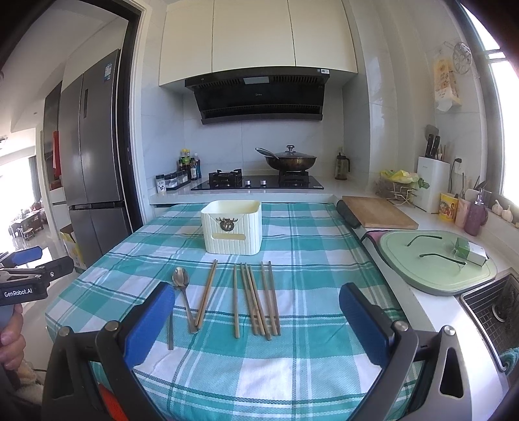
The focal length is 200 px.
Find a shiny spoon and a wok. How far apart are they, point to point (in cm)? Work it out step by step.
Shiny spoon: at (181, 278), depth ≈ 43.8 cm
Wok: at (291, 160), depth ≈ 106.6 cm
Offset in the image plane ≈ 61.4 cm
Depth offset = 106.6 − 43.8 = 62.8 cm
Straight-line distance = √(offset in the image plane² + depth offset²) = √(61.4² + 62.8²) = 87.8 cm
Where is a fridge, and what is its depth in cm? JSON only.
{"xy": [90, 174], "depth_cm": 99.6}
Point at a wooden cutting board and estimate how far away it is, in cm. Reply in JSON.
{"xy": [373, 212], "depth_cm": 61.4}
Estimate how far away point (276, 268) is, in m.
0.50
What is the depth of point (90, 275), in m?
0.43
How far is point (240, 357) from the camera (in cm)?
26.3
